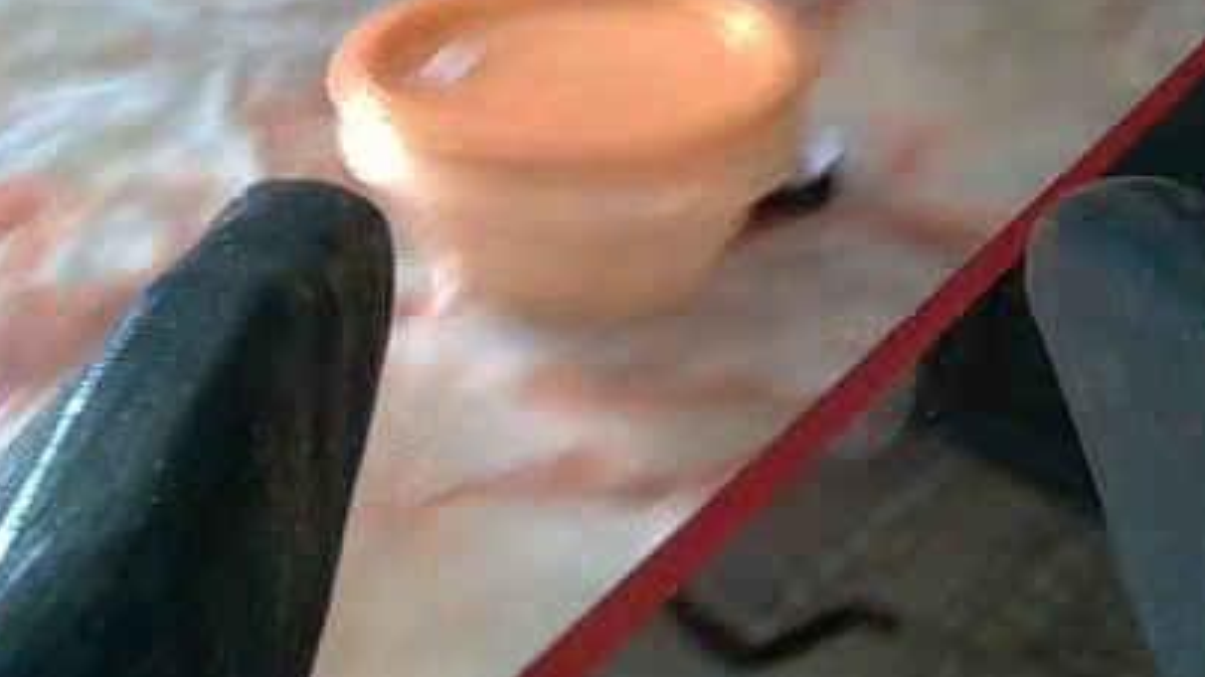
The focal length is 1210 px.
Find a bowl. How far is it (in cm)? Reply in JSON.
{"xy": [574, 129], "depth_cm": 28.2}
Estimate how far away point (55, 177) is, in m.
0.37
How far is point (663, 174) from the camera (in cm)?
28.2
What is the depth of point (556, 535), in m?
0.25
